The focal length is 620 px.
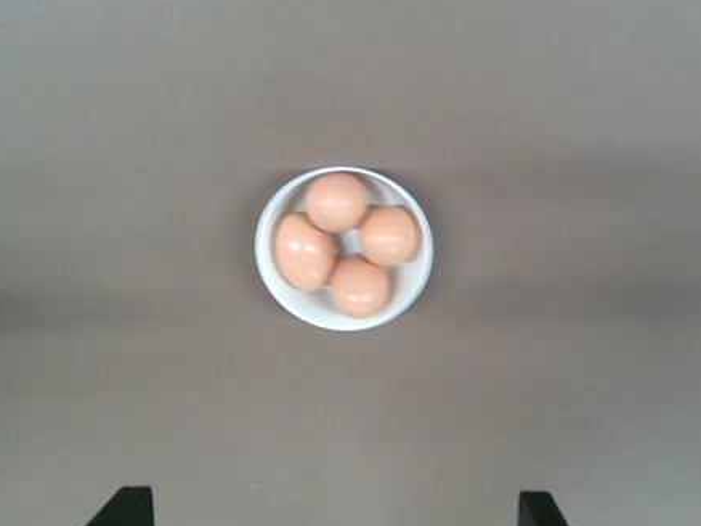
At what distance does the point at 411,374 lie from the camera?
1.686ft

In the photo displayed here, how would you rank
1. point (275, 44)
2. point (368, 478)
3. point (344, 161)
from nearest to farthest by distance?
point (275, 44), point (344, 161), point (368, 478)

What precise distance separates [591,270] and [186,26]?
1.125ft

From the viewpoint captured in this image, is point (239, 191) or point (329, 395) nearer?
point (239, 191)

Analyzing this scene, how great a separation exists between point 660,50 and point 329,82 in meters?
0.228

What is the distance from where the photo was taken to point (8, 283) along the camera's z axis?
493 mm

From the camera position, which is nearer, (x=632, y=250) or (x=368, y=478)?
(x=632, y=250)

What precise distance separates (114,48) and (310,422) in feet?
1.068

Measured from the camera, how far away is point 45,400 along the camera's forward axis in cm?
53.1

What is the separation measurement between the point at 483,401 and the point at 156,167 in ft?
1.056

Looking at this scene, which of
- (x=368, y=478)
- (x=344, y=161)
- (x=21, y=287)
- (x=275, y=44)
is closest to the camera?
(x=275, y=44)

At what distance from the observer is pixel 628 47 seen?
41.7 centimetres

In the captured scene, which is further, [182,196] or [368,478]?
[368,478]

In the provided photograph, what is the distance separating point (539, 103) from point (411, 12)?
109mm

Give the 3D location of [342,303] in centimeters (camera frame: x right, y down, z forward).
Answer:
(-0.5, 2.9, 43.5)

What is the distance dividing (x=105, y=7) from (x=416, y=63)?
8.22 inches

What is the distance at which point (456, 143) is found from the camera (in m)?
0.444

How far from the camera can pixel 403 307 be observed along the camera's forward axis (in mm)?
446

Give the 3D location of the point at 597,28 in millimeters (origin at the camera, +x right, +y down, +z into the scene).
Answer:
(167, -159, 413)

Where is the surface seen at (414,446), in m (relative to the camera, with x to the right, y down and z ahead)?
(0.057, 0.162, 0.541)

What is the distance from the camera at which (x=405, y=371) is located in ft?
1.682

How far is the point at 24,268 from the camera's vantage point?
19.21 inches

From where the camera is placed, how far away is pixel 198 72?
0.432 meters
